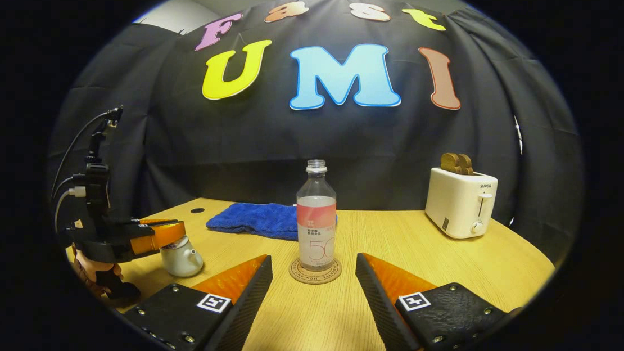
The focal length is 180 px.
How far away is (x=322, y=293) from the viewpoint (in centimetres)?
20.8

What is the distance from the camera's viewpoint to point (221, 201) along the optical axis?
0.68 metres

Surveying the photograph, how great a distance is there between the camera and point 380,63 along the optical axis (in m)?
0.48

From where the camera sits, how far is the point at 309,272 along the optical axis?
256mm

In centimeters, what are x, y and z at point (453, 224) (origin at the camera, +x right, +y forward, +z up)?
(31.1, 29.0, -11.9)

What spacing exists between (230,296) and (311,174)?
20.8cm

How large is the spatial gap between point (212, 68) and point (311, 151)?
2.107 ft

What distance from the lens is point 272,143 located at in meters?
0.60

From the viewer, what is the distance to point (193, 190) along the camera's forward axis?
26.28 inches

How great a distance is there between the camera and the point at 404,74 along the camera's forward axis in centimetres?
46.9

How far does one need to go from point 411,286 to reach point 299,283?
0.21 m

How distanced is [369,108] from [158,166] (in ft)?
3.00

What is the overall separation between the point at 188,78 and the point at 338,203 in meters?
0.90

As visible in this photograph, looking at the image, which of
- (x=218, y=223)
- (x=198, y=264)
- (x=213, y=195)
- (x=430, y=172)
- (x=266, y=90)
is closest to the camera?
(x=198, y=264)

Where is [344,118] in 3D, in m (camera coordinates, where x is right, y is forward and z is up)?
(0.104, 0.539, 0.206)

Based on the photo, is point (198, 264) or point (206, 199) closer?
point (198, 264)

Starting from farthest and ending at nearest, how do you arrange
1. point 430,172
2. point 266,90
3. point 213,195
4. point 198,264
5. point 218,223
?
point 213,195
point 266,90
point 430,172
point 218,223
point 198,264

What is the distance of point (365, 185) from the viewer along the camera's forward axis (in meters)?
0.56

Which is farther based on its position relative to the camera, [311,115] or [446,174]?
[311,115]

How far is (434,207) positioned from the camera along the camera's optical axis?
407 mm

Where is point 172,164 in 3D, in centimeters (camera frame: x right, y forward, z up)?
(-61.5, 62.0, 6.1)

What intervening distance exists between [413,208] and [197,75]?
3.542ft

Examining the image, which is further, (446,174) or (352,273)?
(446,174)
